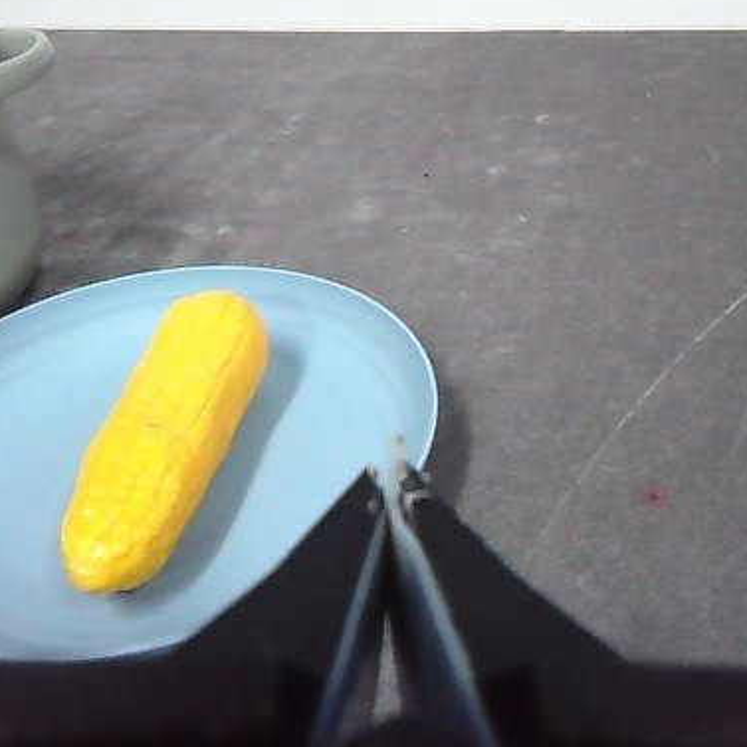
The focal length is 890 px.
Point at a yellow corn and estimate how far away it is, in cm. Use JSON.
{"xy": [151, 458], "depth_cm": 27.0}
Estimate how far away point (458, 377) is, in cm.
35.5
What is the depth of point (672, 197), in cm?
47.0
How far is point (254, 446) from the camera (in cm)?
32.0
